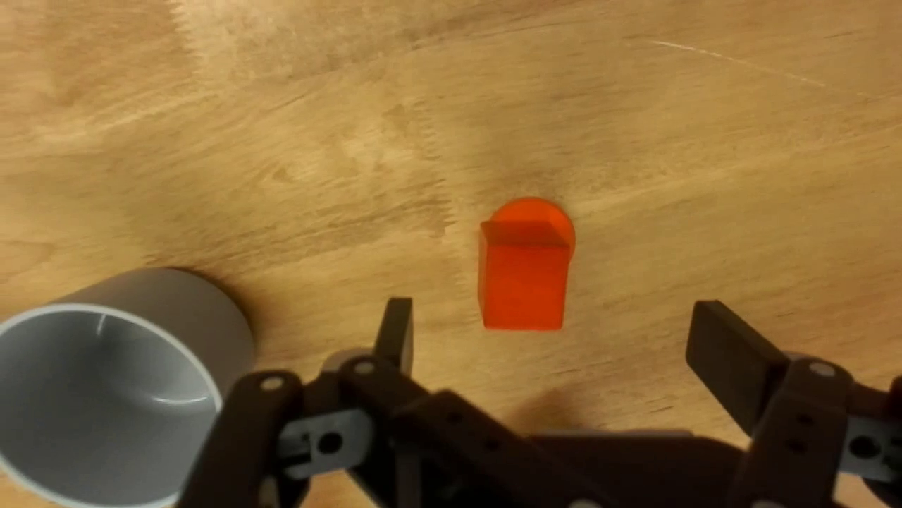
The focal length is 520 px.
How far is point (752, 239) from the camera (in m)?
0.235
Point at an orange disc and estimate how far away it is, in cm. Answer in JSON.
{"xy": [532, 211], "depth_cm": 20.7}
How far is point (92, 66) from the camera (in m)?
0.201
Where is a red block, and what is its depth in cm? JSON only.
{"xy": [525, 289], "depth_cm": 17.8}
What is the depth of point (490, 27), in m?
0.203
